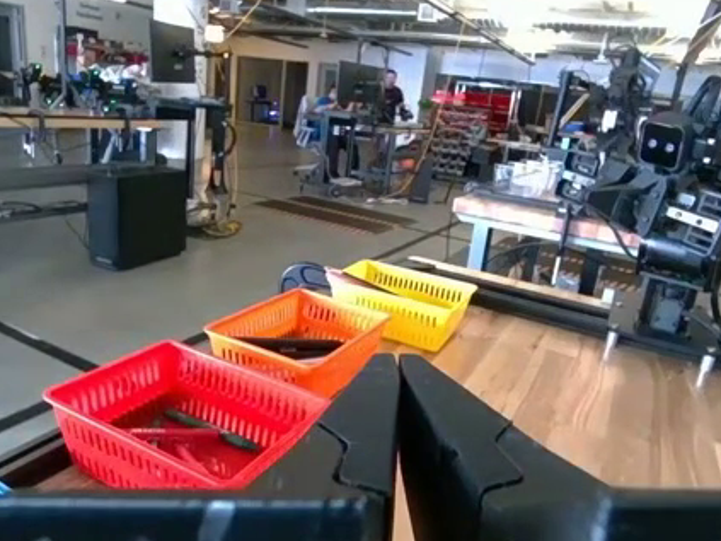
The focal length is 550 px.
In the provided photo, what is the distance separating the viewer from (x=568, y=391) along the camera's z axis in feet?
1.84

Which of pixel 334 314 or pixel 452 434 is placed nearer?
pixel 452 434

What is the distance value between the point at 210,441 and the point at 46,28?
16.295ft

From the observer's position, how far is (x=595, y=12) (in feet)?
14.53

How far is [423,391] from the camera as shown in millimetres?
86

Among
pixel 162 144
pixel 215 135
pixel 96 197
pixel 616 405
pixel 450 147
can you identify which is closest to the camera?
pixel 616 405

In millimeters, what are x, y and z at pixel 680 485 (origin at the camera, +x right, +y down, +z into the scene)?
(251, 168, 427)

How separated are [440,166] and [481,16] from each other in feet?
4.49

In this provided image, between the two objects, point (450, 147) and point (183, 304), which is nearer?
point (183, 304)

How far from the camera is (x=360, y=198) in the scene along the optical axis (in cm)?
588.2

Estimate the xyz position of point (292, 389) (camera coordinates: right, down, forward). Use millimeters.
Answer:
(-48, 85, 388)

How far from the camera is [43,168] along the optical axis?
10.818 ft

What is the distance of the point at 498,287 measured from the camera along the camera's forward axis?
0.83 meters

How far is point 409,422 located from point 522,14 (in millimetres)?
5203

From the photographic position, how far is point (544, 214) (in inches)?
67.48

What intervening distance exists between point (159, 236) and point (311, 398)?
3422mm

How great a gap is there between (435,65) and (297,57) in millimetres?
1355

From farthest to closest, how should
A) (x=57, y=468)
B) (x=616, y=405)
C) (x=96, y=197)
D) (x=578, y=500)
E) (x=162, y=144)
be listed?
(x=162, y=144)
(x=96, y=197)
(x=616, y=405)
(x=57, y=468)
(x=578, y=500)

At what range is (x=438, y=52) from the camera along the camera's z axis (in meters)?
5.09

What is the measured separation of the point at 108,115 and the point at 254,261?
4.474ft

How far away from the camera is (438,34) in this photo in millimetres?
5018

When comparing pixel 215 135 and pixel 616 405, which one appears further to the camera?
pixel 215 135

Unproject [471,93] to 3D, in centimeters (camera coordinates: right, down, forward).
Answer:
(100.2, -160.3, 505.4)
